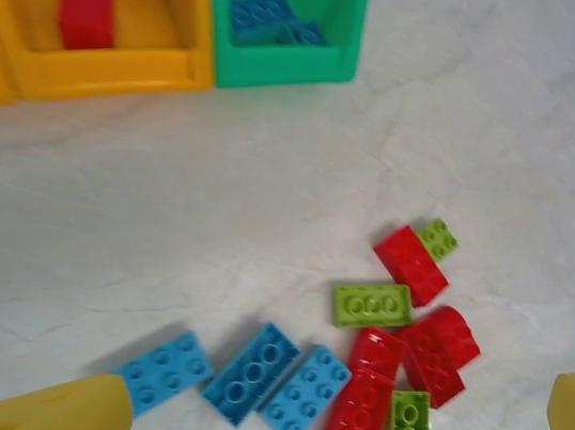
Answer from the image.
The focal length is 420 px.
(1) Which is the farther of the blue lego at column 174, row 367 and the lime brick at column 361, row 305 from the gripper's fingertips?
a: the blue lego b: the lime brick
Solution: b
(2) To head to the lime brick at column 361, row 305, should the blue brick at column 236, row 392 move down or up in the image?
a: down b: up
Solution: b
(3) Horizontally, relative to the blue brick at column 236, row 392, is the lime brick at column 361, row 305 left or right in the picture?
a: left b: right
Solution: b
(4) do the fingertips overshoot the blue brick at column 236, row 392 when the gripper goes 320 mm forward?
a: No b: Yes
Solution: b
